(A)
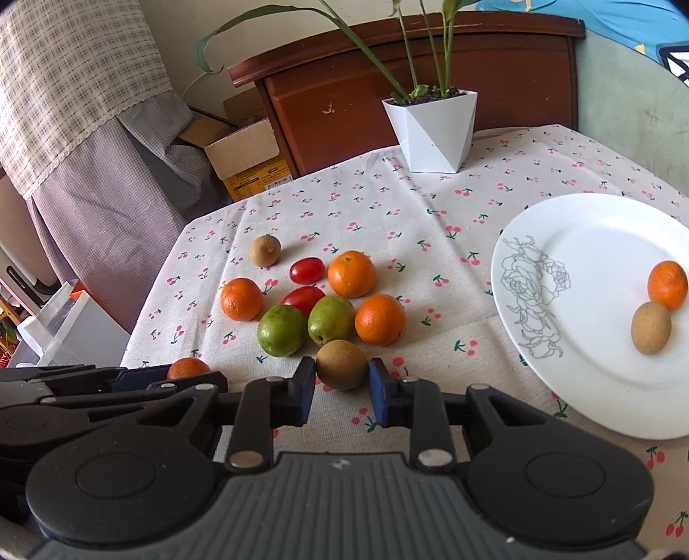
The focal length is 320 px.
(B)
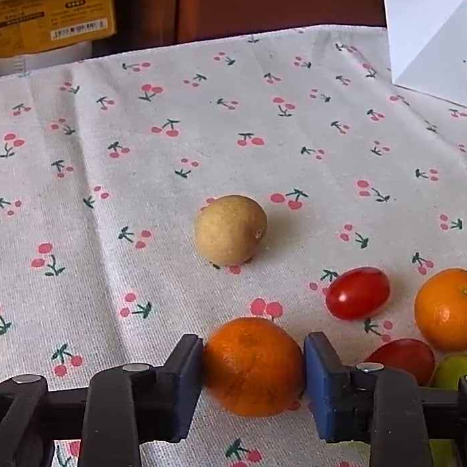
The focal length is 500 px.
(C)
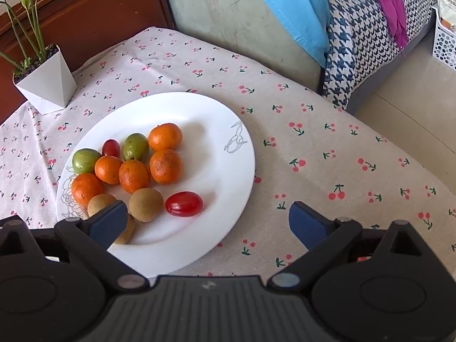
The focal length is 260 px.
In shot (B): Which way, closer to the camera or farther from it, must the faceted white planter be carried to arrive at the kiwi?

closer

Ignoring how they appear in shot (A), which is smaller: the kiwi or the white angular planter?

the kiwi

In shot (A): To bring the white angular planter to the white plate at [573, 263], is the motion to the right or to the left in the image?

right

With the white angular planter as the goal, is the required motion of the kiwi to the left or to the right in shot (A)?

right

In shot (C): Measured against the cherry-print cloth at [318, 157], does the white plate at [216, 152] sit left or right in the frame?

left

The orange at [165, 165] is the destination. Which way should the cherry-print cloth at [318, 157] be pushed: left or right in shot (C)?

left

